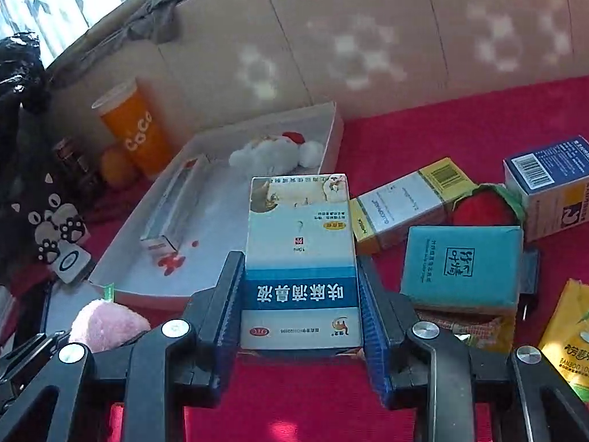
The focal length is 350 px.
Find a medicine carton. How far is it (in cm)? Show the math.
Position in the image: (301, 259)
Opposite edges: (245, 262), (355, 261)
Size in the image = √((355 - 245)² + (262 - 261)²) = 110 px
True size ≈ 3.5 cm
Distance = focal length × true size / size in the image = 350 × 3.5 / 110 = 11.1 cm
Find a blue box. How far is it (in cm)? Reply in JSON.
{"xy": [460, 270], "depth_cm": 18.9}
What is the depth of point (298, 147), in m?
0.43
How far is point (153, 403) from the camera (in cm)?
5.4
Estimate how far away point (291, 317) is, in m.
0.10
